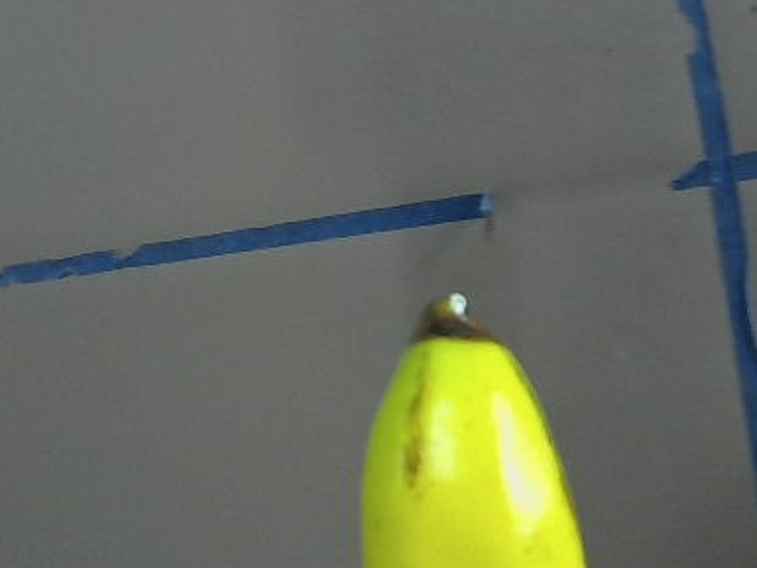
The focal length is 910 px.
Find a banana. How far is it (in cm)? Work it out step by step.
Position in the image: (474, 563)
Opposite edges: (363, 490), (565, 480)
Span in the image = sqrt((565 - 363)**2 + (490 - 480)**2) = 202 px
Physical span ~ 3.0 cm
Distance from the camera = focal length * physical span / span in the image = 910 * 3.0 / 202 = 13.5 cm
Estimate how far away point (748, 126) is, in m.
0.336
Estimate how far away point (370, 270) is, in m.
0.384
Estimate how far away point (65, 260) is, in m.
0.436
